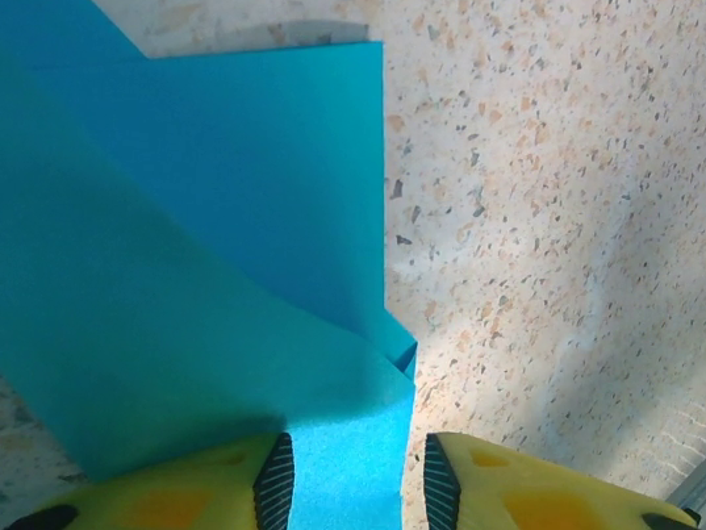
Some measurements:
<question>Between the folded paper at x=192, y=215 and the surface at x=391, y=513, what's the distance (mm)? Use a full sentence.</question>
<answer>The actual distance between the folded paper at x=192, y=215 and the surface at x=391, y=513 is close to 88 millimeters.</answer>
<question>Give the depth of the surface at x=652, y=514 relative to the camera. (in mm) Use a full sentence.</question>
<answer>The depth of the surface at x=652, y=514 is 62 millimeters.</answer>
<question>In this picture, how far from the camera is the surface at x=310, y=512 (mm)? Use a full sentence.</question>
<answer>In camera coordinates, the surface at x=310, y=512 has a depth of 101 millimeters.</answer>
